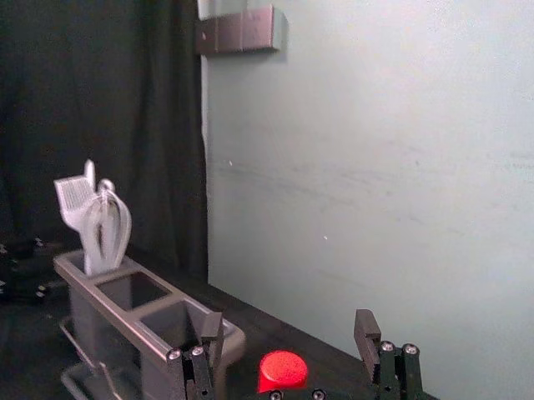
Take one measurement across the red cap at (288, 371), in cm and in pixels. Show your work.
Physical size ≈ 3.0 cm
Edges: (259, 371), (307, 371)
Size in the image = 307 − 259 = 48 px
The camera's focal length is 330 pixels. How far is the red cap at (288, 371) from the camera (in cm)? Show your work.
Distance = focal length × physical size / size in the image = 330 × 3.0 / 48 = 20.6 cm
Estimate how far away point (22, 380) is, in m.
0.385
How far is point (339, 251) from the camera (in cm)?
77.8
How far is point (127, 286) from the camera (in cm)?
32.1
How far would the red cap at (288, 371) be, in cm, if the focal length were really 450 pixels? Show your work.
Distance = focal length × physical size / size in the image = 450 × 3.0 / 48 = 28.1 cm
